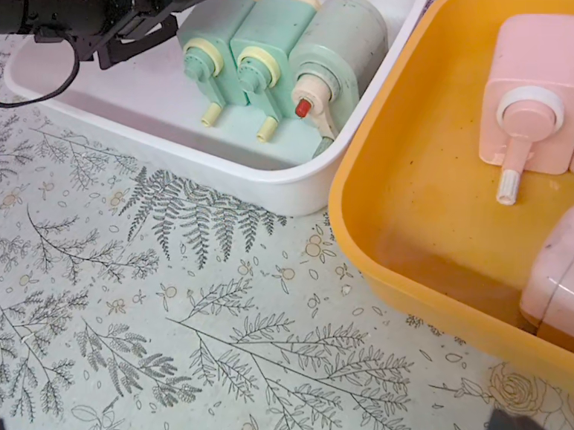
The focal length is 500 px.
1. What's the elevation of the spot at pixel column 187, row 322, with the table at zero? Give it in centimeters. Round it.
0 cm
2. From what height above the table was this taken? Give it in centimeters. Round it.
31 cm
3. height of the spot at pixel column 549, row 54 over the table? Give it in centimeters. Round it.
8 cm
